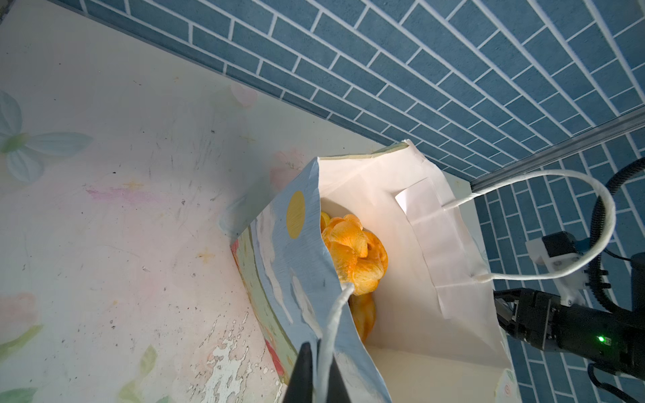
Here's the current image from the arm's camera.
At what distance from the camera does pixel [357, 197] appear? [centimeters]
approx. 23 cm
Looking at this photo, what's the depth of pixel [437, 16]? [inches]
approx. 15 in
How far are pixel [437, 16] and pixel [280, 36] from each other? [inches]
approx. 10 in
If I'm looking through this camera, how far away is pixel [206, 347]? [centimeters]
approx. 31 cm
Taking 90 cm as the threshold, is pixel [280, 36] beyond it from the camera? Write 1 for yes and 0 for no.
0
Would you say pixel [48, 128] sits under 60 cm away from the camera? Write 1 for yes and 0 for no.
1
